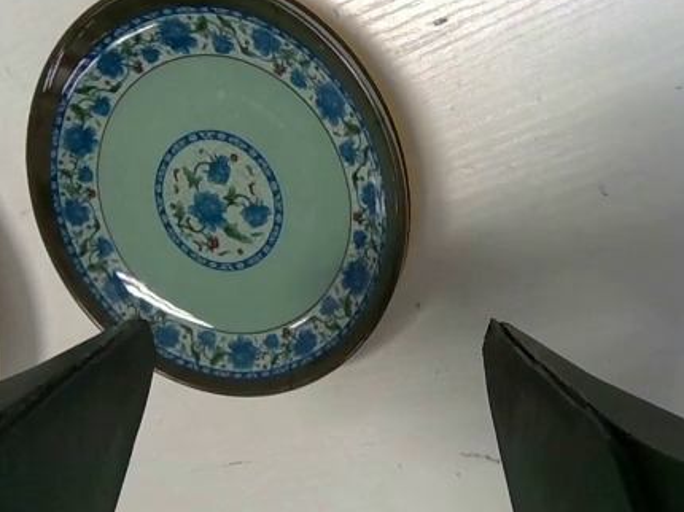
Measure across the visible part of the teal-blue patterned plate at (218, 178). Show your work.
Physical size ~ 14.9 cm
Edge pixels: (54, 51), (385, 306)
Apparent size = sqrt((385 - 54)**2 + (306 - 51)**2) = 418 px
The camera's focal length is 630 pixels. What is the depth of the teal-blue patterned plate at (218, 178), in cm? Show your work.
Distance = focal length * physical size / apparent size = 630 * 14.9 / 418 = 22.5 cm
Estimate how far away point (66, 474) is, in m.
0.104
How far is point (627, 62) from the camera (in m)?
0.181
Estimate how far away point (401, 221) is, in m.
0.202
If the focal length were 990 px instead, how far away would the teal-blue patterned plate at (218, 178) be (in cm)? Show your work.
Distance = focal length * physical size / apparent size = 990 * 14.9 / 418 = 35.3 cm
